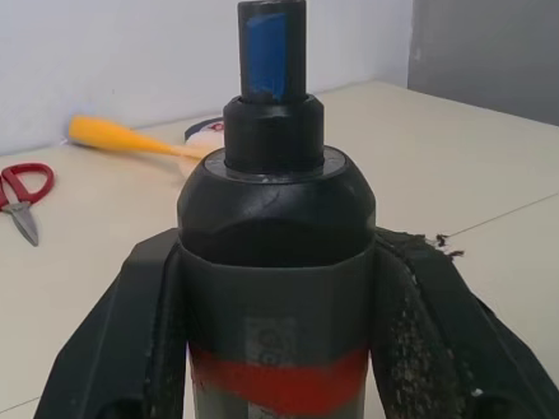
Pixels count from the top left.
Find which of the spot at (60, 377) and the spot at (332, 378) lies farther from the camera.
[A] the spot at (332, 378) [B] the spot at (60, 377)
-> [A]
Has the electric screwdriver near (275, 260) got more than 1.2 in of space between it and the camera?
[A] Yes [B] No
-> [A]
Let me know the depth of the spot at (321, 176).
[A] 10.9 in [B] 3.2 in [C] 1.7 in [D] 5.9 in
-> [B]
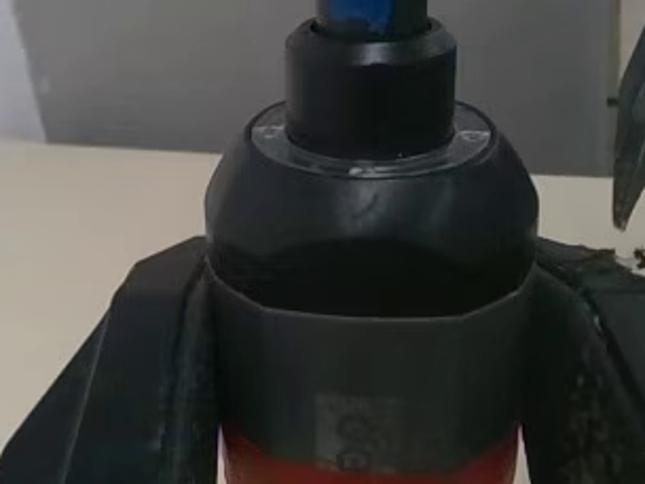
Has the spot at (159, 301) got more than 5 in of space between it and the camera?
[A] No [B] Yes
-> [A]
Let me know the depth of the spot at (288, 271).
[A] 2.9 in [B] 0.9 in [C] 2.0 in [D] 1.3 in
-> [A]
